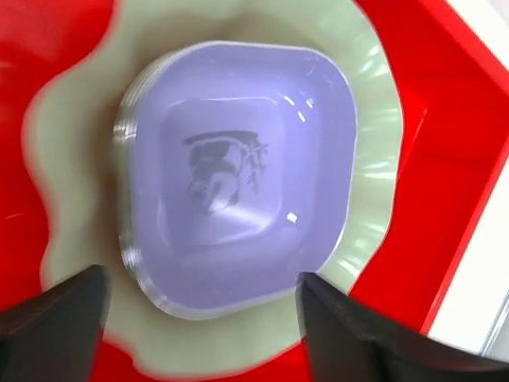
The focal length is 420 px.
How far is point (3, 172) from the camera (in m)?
0.222
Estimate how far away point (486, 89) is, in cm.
30.7
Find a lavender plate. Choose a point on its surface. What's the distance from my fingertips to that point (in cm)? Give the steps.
Where the fingertips would meet: pixel (200, 277), depth ≈ 14.9 cm
Lavender plate: pixel (234, 134), depth ≈ 25.2 cm
Forward = object depth − fingertip depth = 25.2 − 14.9 = 10.3 cm
Right of the fingertips ≈ 1.7 cm
Down from the fingertips ≈ -7.5 cm
Straight-line distance = √(forward² + right² + down²) = √(10.3² + 1.7² + (-7.5)²) = 12.9 cm
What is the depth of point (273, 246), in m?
0.280
